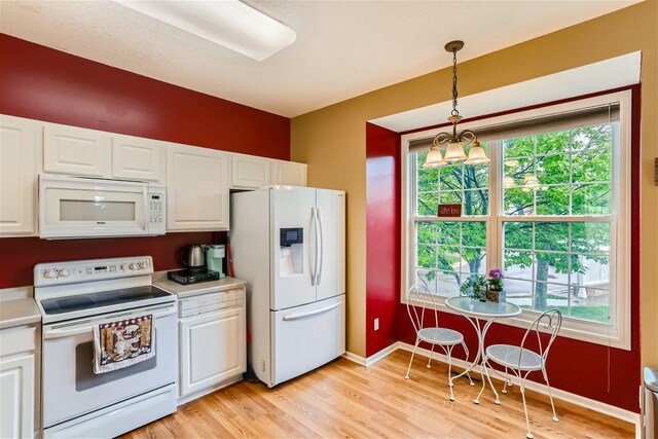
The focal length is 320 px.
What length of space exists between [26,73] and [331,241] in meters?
2.67

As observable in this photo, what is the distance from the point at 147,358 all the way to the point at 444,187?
9.78 feet

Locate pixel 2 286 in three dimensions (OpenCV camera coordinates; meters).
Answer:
(-2.22, 0.45, 2.19)

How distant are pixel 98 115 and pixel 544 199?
374 cm

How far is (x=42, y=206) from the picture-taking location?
2.04m

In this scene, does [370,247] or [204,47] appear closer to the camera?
[204,47]

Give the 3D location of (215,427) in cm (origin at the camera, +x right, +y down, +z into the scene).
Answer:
(-79, 145, 225)

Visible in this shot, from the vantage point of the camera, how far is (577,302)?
2576 millimetres

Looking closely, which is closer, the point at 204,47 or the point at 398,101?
the point at 204,47

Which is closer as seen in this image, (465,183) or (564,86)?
(564,86)

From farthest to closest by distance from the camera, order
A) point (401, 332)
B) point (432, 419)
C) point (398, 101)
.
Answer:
point (401, 332) → point (398, 101) → point (432, 419)

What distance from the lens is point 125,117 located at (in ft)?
8.89

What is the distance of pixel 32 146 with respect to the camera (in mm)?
2086

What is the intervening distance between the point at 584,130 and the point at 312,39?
222cm

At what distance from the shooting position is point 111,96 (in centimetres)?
264

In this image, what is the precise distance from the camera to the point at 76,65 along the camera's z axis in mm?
2475

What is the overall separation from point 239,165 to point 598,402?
11.6 ft

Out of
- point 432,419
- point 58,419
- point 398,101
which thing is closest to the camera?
point 58,419

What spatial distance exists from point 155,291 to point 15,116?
1.51 meters

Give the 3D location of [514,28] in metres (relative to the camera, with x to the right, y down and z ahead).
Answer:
(1.21, -1.25, 2.10)

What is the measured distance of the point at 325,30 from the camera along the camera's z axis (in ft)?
7.00

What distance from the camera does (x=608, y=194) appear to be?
95.7 inches

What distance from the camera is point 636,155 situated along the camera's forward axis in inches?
89.4
